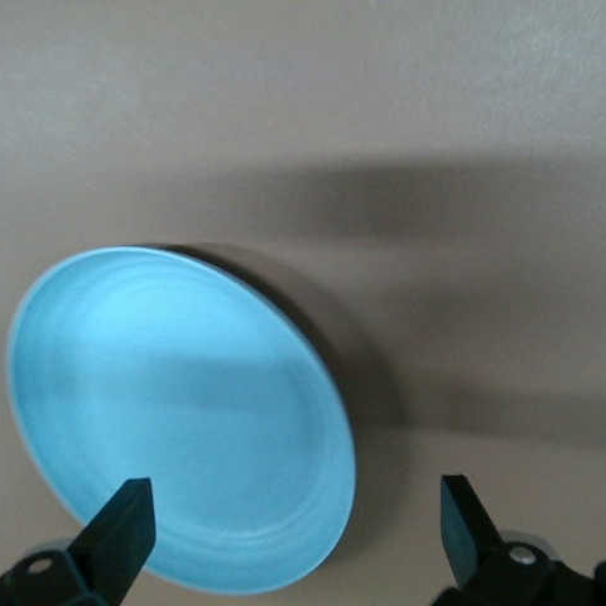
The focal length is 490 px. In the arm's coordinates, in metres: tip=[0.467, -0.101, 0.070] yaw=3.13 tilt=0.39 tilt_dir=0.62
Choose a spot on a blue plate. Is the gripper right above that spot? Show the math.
Blue plate: at (178, 418)
Where the gripper would land: (359, 376)
Error right in the image ≈ -0.102 m
Error up in the image ≈ -0.039 m
Image right, in the arm's axes = (cos(yaw), sin(yaw)) = (cos(3.13), sin(3.13)) = (-1.000, 0.012)
Image up, in the arm's axes = (-sin(yaw), cos(yaw)) = (-0.012, -1.000)
Move = error right × image right + error up × image up = -0.102 × (-1.000, 0.012) + (-0.039) × (-0.012, -1.000) = (0.102, 0.038) m
Target = tip + move = (0.467, -0.101) + (0.102, 0.038) = (0.569, -0.063) m
Length of the move = √(0.102² + 0.038²) = 0.109 m
Lined up (within 0.02 m)? 0.109 ≥ 0.02, so no
